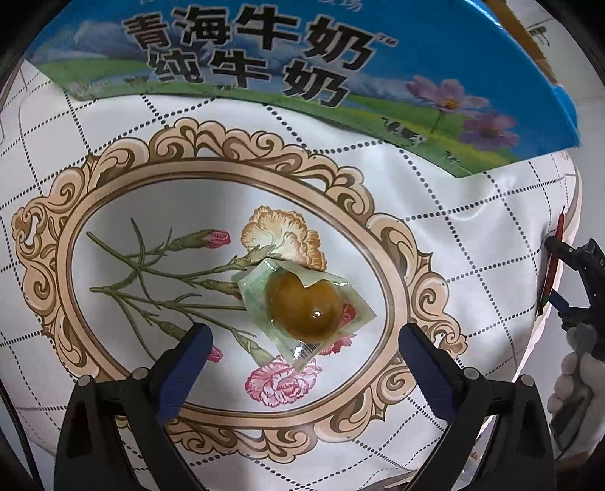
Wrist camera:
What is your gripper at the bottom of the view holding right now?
Nothing; its fingers are open.
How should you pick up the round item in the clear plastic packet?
Gently, without squeezing hard.
Tell me how far into the scene pixel (376, 71) sits, measured from the camera. Report lengths in centimeters. Tell me briefly.
From the lens, pixel (376, 71) is about 7 cm away.
How far does the camera sit from the blue milk box at (303, 67), in centimeters? Use a full sentence.
Along the camera's viewing axis, the blue milk box at (303, 67) is 8 cm out.
Work out how far pixel (433, 365) is from the camera's viewpoint. Report lengths in centimeters. Use a full sentence.
Seen from the camera, pixel (433, 365) lies at a depth of 7 cm.
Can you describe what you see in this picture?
A round brown item in a clear wrapper lies on a white tablecloth printed with flowers in an ornate oval frame, with a blue carton with Chinese lettering at the top and gripper fingers at the bottom.
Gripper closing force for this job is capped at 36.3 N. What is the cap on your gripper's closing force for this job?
36.3 N
